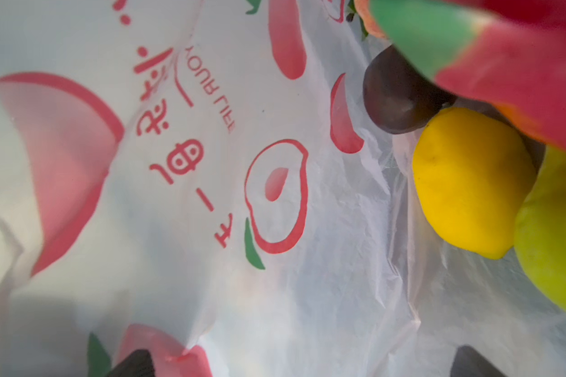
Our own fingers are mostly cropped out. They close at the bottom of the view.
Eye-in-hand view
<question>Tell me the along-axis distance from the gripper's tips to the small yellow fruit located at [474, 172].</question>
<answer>6.7 cm along the approach axis.</answer>
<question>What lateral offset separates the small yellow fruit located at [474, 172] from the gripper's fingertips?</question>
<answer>From here, 8.4 cm to the right.</answer>
